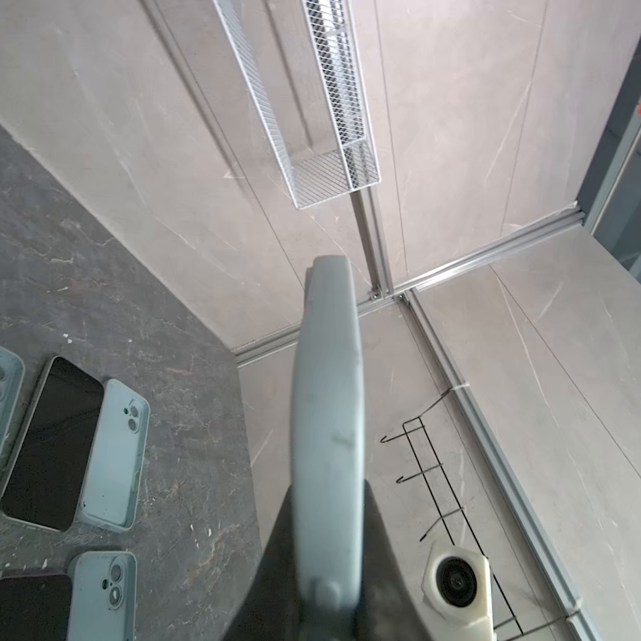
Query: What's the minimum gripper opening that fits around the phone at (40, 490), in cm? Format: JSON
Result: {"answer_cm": 6.6}
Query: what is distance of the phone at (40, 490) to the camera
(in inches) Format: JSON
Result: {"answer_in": 12.1}
